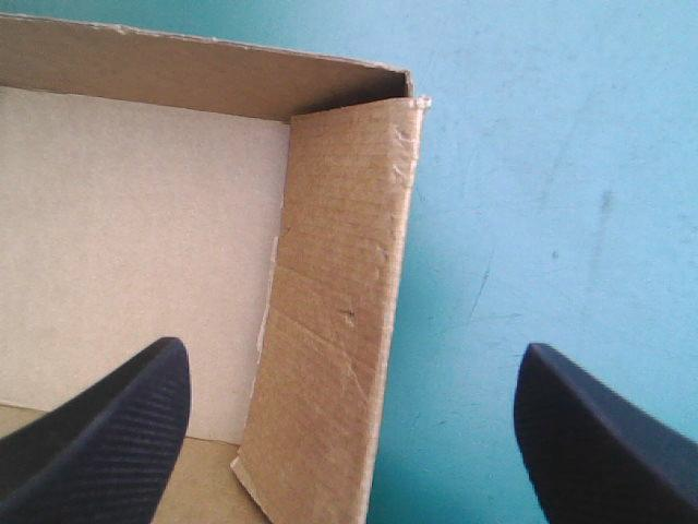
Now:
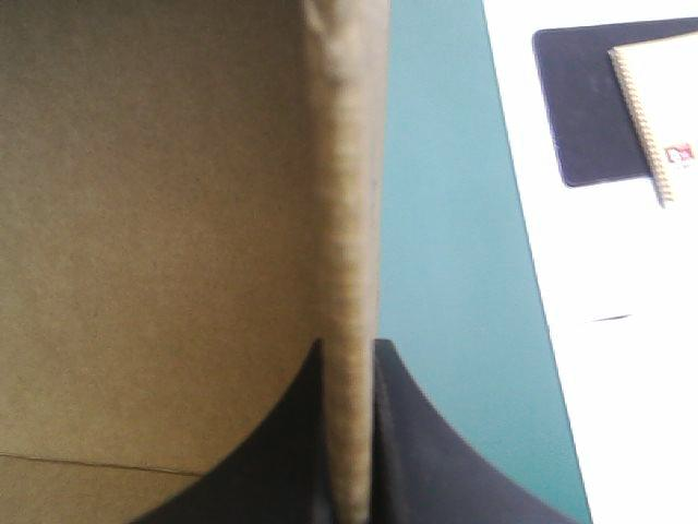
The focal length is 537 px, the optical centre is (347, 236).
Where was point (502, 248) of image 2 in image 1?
out of view
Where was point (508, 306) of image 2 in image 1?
out of view
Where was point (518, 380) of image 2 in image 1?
out of view
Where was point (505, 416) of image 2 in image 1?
out of view
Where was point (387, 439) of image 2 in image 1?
on the gripper
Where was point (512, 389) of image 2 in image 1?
out of view
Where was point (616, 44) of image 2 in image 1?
out of view
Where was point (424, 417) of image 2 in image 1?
on the gripper
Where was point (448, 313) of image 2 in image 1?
out of view
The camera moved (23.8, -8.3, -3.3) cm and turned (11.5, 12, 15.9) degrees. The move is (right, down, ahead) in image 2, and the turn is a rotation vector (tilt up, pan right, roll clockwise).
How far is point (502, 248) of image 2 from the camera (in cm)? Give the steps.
Match in image 1: out of view, so can't triangulate
Estimated depth ≈ 38.9 cm
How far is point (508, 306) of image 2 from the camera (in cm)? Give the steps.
Match in image 1: out of view, so can't triangulate
Estimated depth ≈ 38.1 cm
